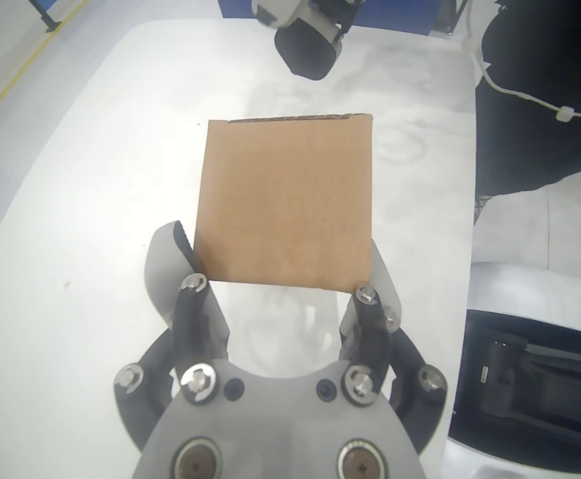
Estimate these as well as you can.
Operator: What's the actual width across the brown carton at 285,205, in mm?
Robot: about 87 mm
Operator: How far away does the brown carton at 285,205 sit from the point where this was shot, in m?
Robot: about 0.106 m
